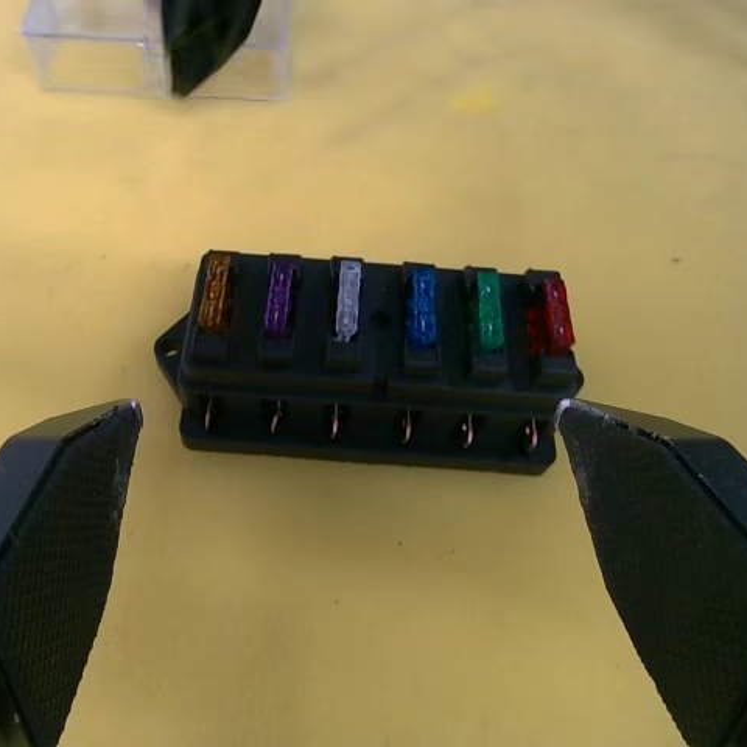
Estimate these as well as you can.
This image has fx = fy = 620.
**Question:** In this photo, which way should my eyes move to go from the blue fuse seen at <422, 318> to the purple fuse seen at <284, 268>, right or left?
**Answer:** Left

**Question:** Sweeping the purple fuse seen at <284, 268> closer to the blue fuse seen at <422, 318>: fingers go on which side of the purple fuse seen at <284, 268>, right or left, in the camera view?
**Answer:** Left

